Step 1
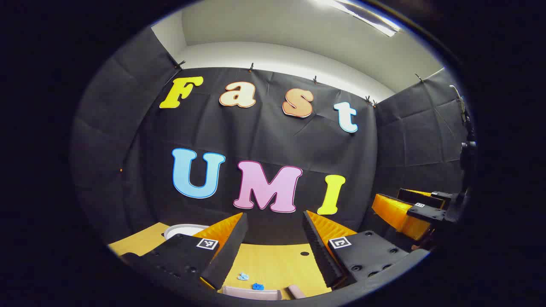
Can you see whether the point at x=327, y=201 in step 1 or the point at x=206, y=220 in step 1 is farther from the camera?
the point at x=327, y=201 in step 1
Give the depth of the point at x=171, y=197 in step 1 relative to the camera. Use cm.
~65 cm
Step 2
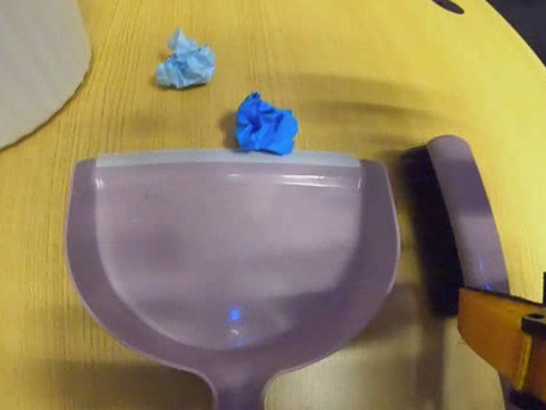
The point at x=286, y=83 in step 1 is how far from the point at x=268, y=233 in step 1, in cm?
~115 cm
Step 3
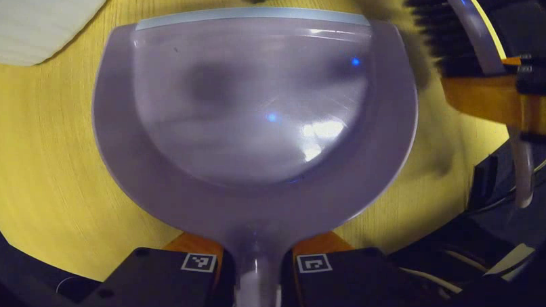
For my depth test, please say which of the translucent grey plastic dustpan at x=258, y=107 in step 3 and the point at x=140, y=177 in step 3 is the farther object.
the translucent grey plastic dustpan at x=258, y=107 in step 3
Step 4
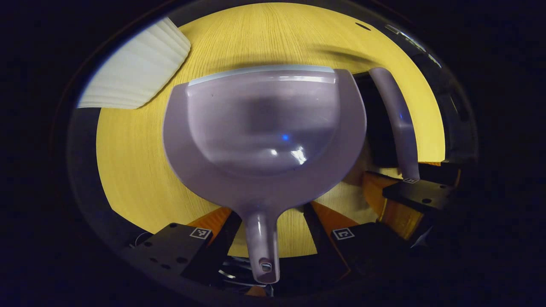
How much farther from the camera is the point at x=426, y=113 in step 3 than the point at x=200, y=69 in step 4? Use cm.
4 cm
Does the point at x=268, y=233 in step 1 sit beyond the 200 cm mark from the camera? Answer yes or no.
no
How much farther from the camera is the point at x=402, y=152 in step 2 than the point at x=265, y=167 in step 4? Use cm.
11 cm
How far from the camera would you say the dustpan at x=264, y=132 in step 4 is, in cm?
~14 cm
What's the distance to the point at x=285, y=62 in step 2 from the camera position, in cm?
~26 cm
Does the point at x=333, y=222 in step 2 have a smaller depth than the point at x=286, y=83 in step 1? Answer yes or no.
yes
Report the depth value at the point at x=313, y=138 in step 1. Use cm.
~82 cm
